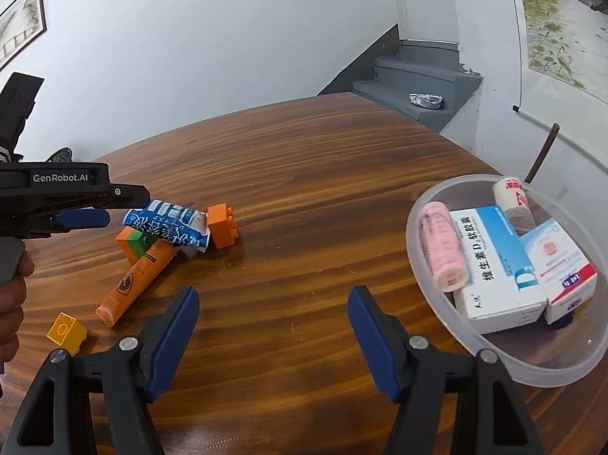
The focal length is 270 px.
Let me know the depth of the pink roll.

14.0 centimetres.

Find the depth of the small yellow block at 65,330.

17.0 centimetres.

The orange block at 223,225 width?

2.6 centimetres.

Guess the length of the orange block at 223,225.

4.5 centimetres.

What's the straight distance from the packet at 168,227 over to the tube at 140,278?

5.6 centimetres.

